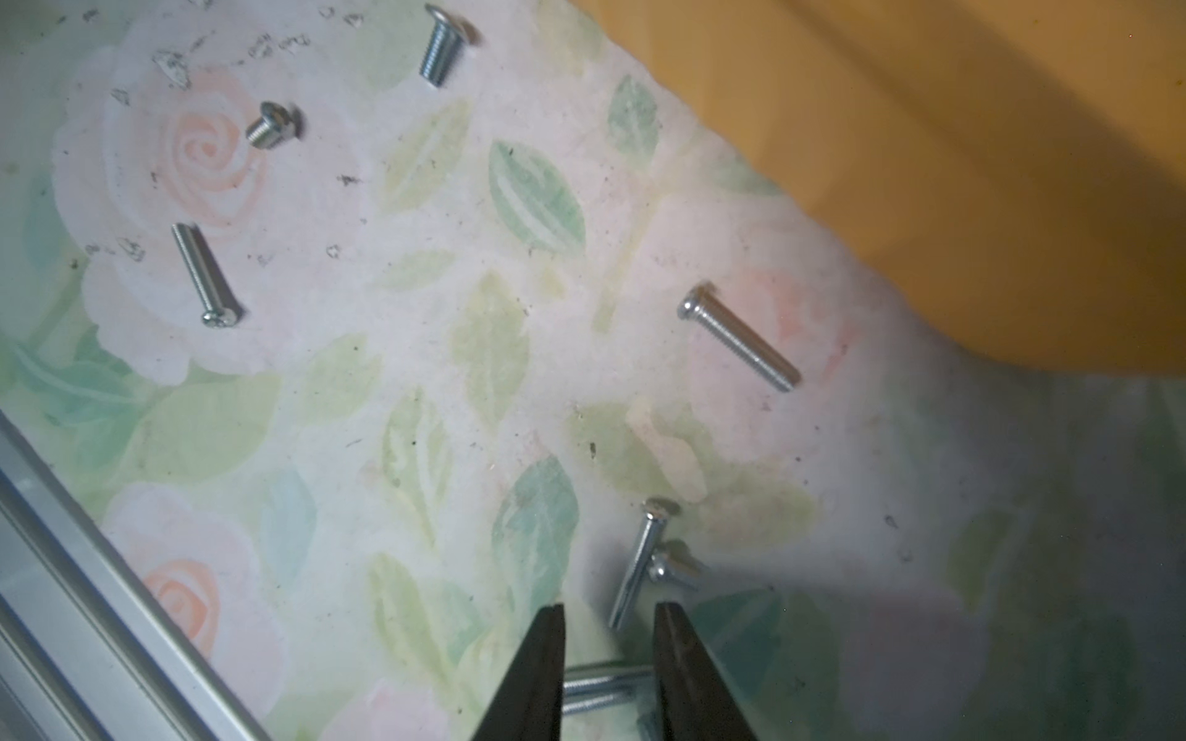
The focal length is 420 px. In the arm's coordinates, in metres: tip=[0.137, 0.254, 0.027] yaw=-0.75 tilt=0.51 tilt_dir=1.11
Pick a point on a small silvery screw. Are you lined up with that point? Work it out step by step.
Small silvery screw: pixel (273, 129)
Going straight down, the gripper lands at: (611, 586)
Offset right in the image ≈ -0.100 m
Offset up in the image ≈ 0.119 m
Image right, in the arm's axes = (cos(yaw), sin(yaw)) = (cos(-0.75), sin(-0.75)) = (0.732, -0.682)
Image up, in the arm's axes = (-sin(yaw), cos(yaw)) = (0.682, 0.732)
Move = offset right * image right + offset up * image up = -0.100 * (0.732, -0.682) + 0.119 * (0.682, 0.732) = (0.008, 0.155) m
Target = tip + move = (0.137, 0.254) + (0.008, 0.155) = (0.145, 0.409) m
Length of the move = sqrt(0.008^2 + 0.155^2) = 0.155 m
Lined up (within 0.02 m)? 0.155 >= 0.02, so no
